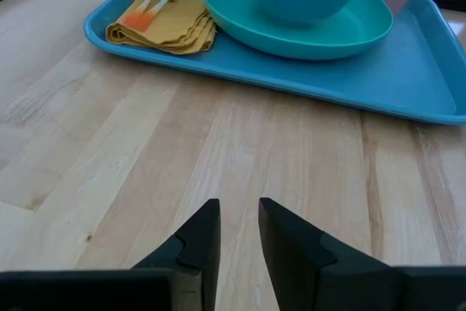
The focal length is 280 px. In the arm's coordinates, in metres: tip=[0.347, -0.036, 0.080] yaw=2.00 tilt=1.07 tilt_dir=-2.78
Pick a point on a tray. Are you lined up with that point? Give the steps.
Tray: at (416, 82)
Spot straight below the gripper: (211, 281)
Error right in the image ≈ 0.239 m
Error up in the image ≈ 0.224 m
Image right, in the arm's axes = (cos(yaw), sin(yaw)) = (cos(2.00), sin(2.00)) = (-0.416, 0.909)
Image up, in the arm's axes = (-sin(yaw), cos(yaw)) = (-0.909, -0.416)
Move = error right × image right + error up × image up = 0.239 × (-0.416, 0.909) + 0.224 × (-0.909, -0.416) = (-0.303, 0.124) m
New position = tip + move = (0.347, -0.036) + (-0.303, 0.124) = (0.044, 0.088) m
Length of the move = √((-0.303)² + 0.124²) = 0.327 m
Lined up (within 0.02 m)? 0.327 ≥ 0.02, so no
